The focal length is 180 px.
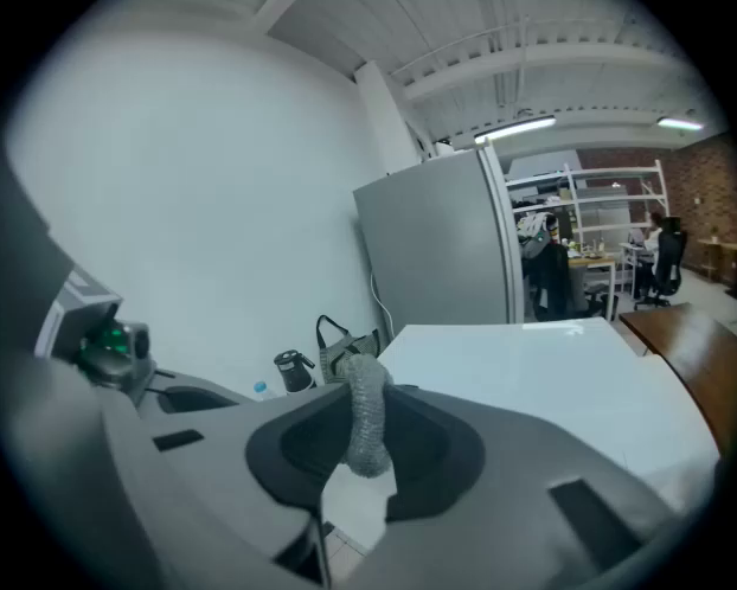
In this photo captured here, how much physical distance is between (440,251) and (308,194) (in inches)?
21.90

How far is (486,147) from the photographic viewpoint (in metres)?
0.433

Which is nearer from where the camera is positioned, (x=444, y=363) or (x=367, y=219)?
(x=444, y=363)

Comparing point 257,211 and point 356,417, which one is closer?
point 356,417

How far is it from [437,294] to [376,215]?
39.7 cm

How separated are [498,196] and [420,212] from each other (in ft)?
0.912

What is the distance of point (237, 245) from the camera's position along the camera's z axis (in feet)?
1.424

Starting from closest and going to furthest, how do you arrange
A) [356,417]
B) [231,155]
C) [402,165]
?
[356,417], [231,155], [402,165]

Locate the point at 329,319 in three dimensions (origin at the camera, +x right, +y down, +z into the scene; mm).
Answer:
(-147, 93, 669)

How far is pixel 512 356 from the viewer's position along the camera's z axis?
231 millimetres

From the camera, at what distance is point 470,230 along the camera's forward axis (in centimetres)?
55.4

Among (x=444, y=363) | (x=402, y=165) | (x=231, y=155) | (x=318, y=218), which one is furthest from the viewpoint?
(x=402, y=165)

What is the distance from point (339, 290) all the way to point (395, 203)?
0.410m

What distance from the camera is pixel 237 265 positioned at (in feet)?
1.419

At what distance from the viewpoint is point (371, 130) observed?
43.55 inches

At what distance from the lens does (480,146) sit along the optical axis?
1.441 ft

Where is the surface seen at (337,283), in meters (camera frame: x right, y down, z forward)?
(-0.128, -0.046, 0.722)

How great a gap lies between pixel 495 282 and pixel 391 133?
1476 mm

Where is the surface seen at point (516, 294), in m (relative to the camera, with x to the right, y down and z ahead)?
(0.524, -0.003, 0.532)

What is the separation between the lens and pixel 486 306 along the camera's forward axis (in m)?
0.600

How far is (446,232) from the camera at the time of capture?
592 millimetres

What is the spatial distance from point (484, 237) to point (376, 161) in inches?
38.09

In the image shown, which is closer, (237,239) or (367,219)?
(237,239)
